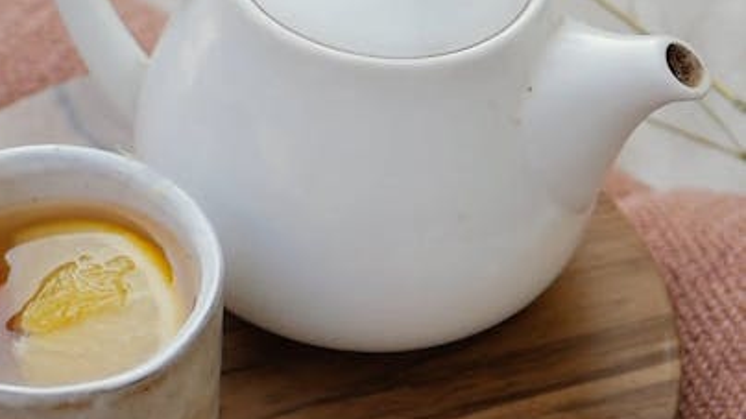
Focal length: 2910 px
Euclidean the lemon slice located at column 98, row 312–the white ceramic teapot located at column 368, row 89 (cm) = 10
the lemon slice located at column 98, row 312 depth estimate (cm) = 82
